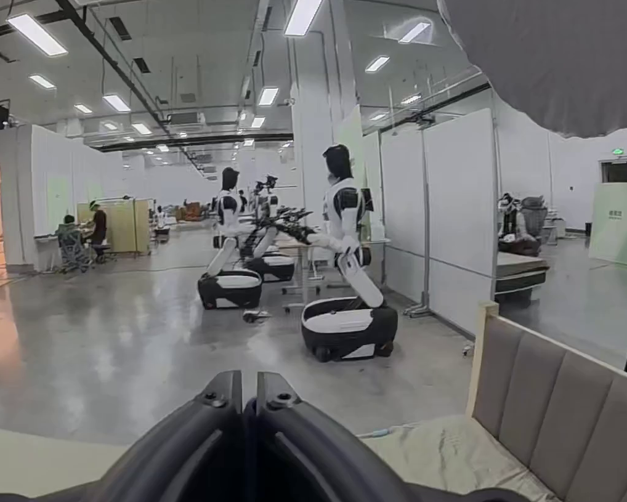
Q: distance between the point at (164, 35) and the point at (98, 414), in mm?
About 7734 mm, straight-line.

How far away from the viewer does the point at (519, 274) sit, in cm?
Close to 349.8 cm.

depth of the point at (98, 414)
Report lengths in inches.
That's 66.1 in.

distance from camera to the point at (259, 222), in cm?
Roughly 375.6 cm.

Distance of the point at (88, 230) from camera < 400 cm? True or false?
False

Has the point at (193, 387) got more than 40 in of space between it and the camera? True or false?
True

